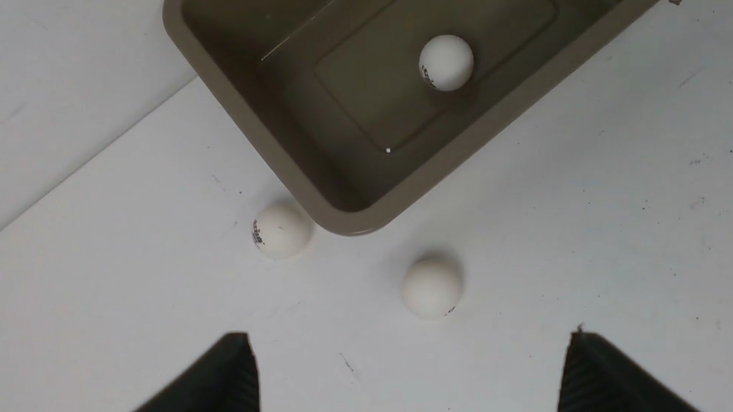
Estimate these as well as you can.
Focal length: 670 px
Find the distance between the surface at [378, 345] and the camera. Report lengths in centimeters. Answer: 46.6 cm
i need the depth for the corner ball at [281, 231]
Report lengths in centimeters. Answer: 46.1 cm
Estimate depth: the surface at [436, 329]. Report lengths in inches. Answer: 18.2 in
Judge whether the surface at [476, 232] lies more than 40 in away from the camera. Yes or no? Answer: no
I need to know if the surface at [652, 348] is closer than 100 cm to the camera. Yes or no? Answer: yes
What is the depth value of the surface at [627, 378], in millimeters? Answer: 94 mm
